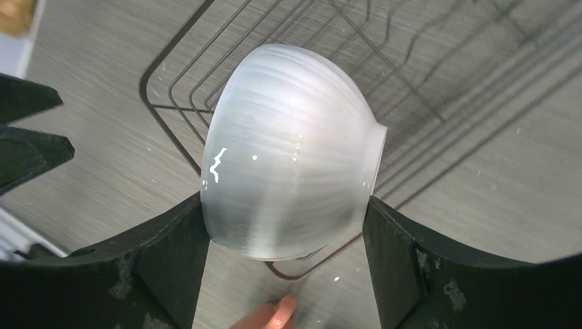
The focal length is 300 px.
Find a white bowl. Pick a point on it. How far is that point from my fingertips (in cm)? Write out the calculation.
Where the fingertips would meet: at (286, 199), depth ≈ 14.9 cm
White bowl: at (298, 135), depth ≈ 11.4 cm
Ahead = object depth - fingertip depth = 11.4 - 14.9 = -3.5 cm
Right of the fingertips ≈ 0.5 cm
Down from the fingertips ≈ -2.8 cm
Straight-line distance = √(ahead² + right² + down²) = √((-3.5)² + 0.5² + (-2.8)²) = 4.5 cm
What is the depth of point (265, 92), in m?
0.116
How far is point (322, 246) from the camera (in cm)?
13.7
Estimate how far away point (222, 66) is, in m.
0.391
